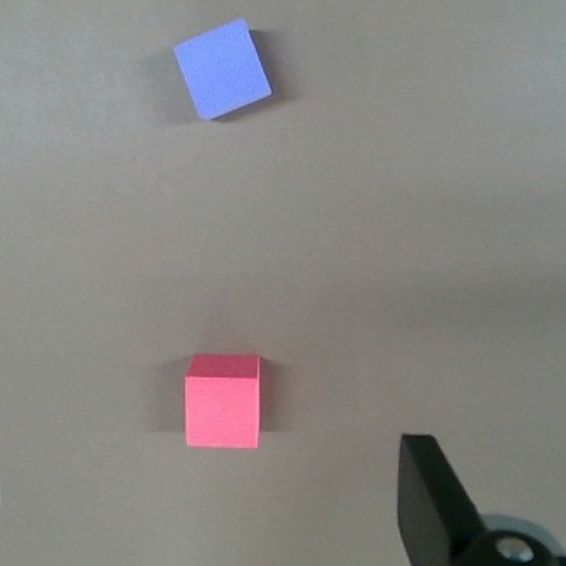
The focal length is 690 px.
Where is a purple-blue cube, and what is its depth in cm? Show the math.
Location: (223, 69)
Edges: (208, 30), (240, 112)
Size in the image = √((240 − 208)² + (112 − 30)²) = 88 px
Physical size ≈ 6.8 cm
Depth = focal length × physical size ÷ size in the image = 690 × 6.8 ÷ 88 = 53.3 cm
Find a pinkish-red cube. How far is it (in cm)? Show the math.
Location: (223, 401)
Edges: (222, 355), (222, 446)
Size in the image = 446 − 355 = 91 px
Physical size ≈ 7.8 cm
Depth = focal length × physical size ÷ size in the image = 690 × 7.8 ÷ 91 = 59.1 cm
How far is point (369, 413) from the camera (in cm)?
62.6
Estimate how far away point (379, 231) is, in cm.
60.4
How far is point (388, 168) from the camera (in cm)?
59.7
